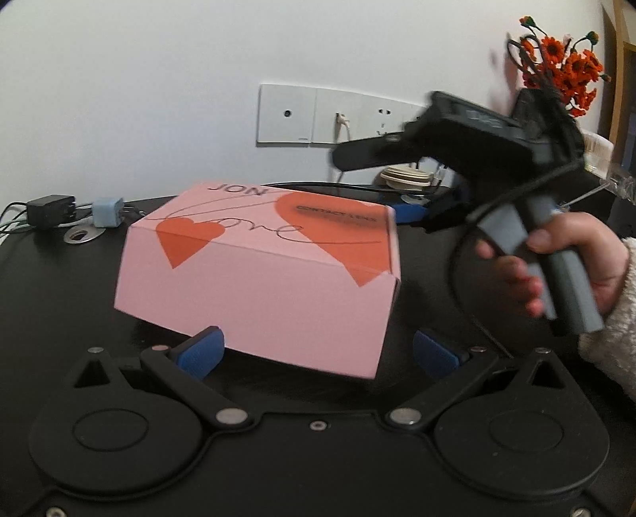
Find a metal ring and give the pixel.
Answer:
(81,234)

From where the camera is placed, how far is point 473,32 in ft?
1.412

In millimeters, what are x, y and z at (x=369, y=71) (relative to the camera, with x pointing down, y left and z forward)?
(-314, -85, 419)

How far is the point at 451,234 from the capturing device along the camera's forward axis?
37.4 centimetres

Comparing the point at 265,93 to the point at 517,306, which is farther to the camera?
the point at 265,93

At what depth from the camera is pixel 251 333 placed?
158 millimetres

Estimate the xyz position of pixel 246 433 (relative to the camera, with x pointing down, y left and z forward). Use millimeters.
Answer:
(38, 16, 55)

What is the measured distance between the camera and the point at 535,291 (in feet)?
0.514

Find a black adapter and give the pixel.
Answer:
(51, 210)

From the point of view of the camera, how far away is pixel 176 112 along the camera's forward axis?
1.133 feet

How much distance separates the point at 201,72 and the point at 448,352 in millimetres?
429

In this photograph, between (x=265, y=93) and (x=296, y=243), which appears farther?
(x=265, y=93)

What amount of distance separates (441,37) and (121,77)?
55.9 cm

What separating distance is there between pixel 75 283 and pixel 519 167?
35.5 cm

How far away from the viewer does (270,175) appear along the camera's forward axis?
1.482ft

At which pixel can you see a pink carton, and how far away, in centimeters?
(258, 278), 15.7 centimeters

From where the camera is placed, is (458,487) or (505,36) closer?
(458,487)

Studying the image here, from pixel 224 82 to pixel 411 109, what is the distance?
0.331m

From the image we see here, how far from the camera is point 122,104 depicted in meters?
0.304

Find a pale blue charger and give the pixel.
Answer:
(107, 212)

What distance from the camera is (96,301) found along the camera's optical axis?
188 mm

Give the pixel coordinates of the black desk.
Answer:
[59,298]
